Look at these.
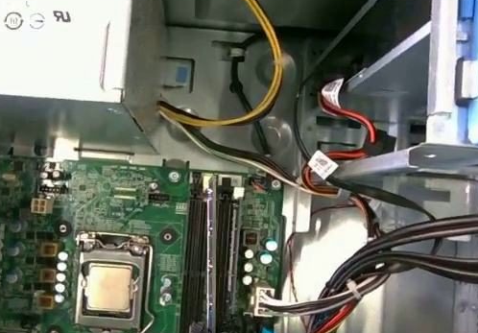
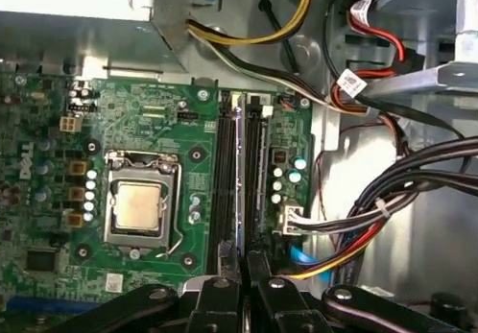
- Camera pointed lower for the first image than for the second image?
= no
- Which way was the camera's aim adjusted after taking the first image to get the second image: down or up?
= down
